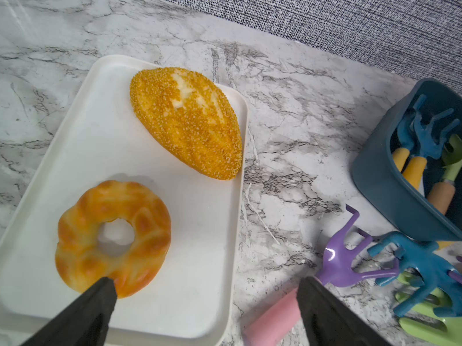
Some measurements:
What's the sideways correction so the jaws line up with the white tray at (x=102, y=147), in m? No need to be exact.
left by 0.12 metres
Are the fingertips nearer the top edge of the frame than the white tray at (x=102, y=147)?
no
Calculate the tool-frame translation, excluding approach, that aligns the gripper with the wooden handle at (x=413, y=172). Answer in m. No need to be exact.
right by 0.30 metres, down by 0.03 metres
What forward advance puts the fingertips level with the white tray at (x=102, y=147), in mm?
157 millimetres
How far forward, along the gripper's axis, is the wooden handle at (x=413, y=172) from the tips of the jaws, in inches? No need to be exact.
7 inches
